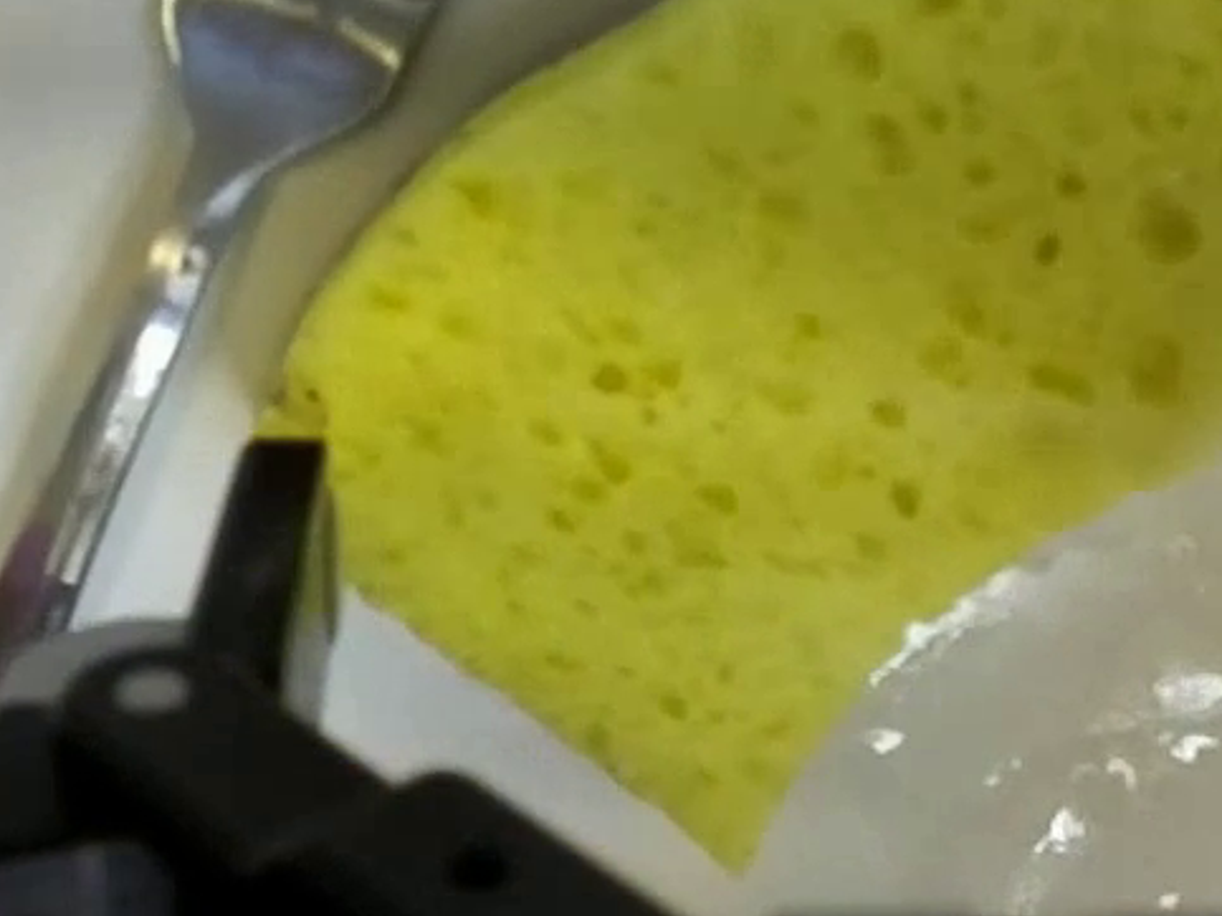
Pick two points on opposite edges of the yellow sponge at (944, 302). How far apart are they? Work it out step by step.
Actual span ≈ 6.6 cm
Opposite edges: (646, 18), (1139, 487)
Span in the image = sqrt((1139 - 646)^2 + (487 - 18)^2) = 680 px
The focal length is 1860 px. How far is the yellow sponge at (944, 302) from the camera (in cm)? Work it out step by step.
Distance from the camera = focal length * actual span / span in the image = 1860 * 6.6 / 680 = 18.1 cm
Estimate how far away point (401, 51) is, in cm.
18.9
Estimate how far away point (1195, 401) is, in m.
0.177
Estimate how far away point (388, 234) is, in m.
0.179
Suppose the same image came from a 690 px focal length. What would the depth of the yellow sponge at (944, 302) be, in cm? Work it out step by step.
Distance from the camera = focal length * actual span / span in the image = 690 * 6.6 / 680 = 6.7 cm
